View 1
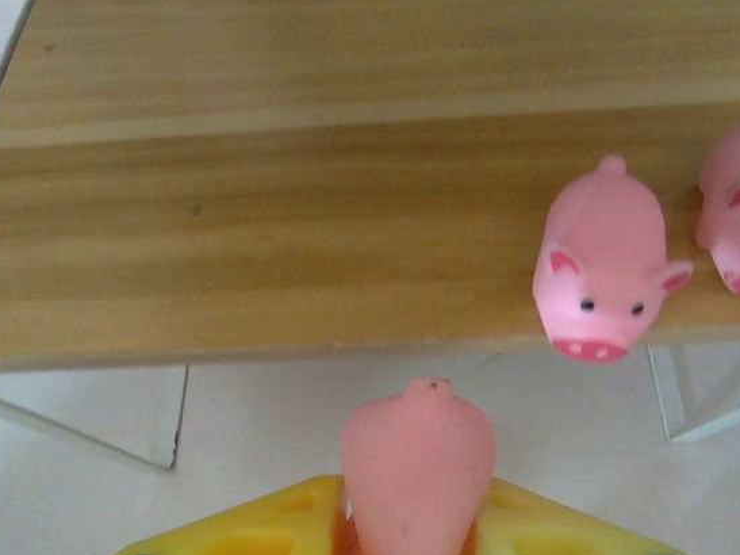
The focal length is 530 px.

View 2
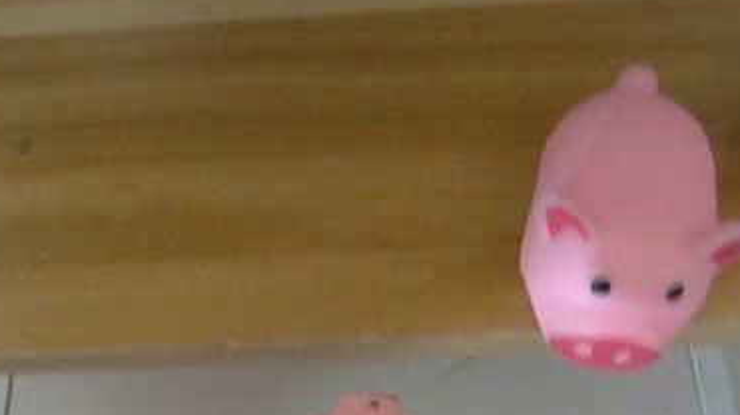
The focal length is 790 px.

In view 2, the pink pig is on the right.
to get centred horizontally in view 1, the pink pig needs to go left.
